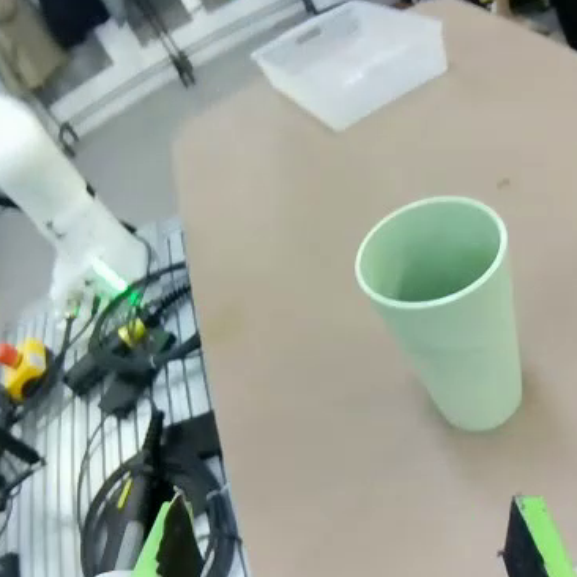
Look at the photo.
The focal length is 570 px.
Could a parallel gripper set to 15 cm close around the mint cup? yep
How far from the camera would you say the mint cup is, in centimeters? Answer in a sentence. It's 36.5 cm away.
